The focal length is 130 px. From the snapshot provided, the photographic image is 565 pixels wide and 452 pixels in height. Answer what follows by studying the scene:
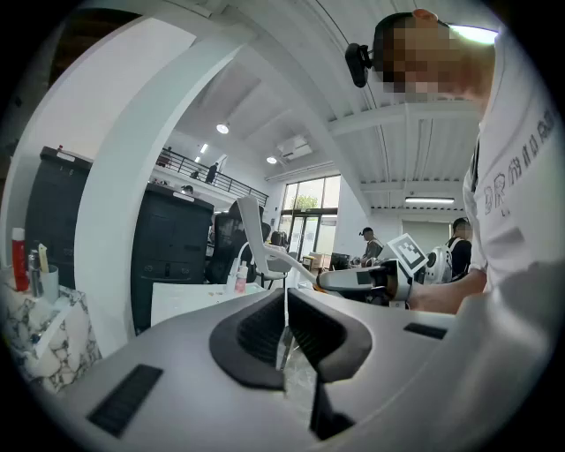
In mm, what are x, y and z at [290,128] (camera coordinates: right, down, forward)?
(320, -3676, 4468)

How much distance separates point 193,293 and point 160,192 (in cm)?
57.0

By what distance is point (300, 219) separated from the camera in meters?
6.43

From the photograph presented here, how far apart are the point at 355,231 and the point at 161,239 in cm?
509.1

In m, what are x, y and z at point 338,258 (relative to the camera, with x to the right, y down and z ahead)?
(1.796, 1.099, 4.021)

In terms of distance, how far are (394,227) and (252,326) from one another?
16.897ft

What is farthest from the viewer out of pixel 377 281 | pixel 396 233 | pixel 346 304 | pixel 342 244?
pixel 342 244

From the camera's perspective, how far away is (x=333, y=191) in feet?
18.27

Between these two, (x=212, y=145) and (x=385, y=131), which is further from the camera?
(x=212, y=145)

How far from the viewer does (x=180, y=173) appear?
4263mm

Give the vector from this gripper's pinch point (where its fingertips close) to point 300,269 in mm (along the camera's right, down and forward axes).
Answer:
(22, 23, 105)

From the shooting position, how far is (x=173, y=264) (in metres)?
0.66

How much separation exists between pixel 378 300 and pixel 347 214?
5.19 metres

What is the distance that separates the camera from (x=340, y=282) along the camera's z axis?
0.17m

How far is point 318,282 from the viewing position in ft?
0.60

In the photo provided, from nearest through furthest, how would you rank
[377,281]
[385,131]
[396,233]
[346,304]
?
[346,304], [377,281], [385,131], [396,233]

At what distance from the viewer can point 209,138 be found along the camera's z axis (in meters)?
4.70

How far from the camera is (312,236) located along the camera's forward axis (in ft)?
19.28

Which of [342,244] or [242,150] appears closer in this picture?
[342,244]

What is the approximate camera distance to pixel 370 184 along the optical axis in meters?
2.76

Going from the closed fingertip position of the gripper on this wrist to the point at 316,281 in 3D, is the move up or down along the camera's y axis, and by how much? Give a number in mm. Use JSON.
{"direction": "down", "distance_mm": 33}

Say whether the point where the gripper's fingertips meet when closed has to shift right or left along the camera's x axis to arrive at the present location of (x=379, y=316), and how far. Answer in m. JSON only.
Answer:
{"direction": "right", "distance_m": 0.044}

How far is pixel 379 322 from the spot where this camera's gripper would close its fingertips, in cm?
7.3

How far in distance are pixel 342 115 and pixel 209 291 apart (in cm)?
228.7

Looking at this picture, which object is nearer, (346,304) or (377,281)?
(346,304)

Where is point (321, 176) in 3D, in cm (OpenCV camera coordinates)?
(189.8, -232.6, 610.6)

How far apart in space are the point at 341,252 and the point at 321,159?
3.97 meters
